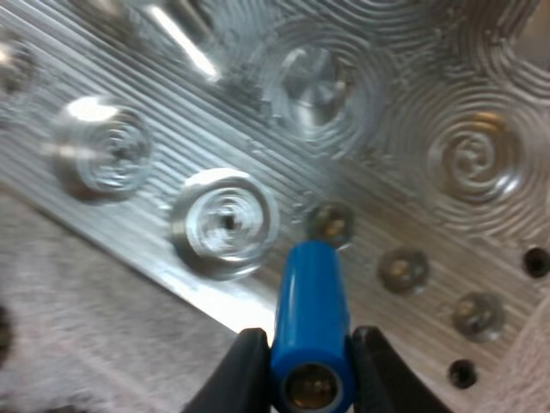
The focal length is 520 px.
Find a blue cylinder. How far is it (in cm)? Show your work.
Pixel: (312, 329)
Edge pixels: (276, 326), (349, 326)
Span in the image = 349 - 276 = 73 px
Physical span ≈ 1.6 cm
Distance from the camera = focal length × physical span / span in the image = 520 × 1.6 / 73 = 11.4 cm
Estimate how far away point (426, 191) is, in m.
0.18
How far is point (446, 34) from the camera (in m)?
0.18
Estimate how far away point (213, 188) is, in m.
0.18
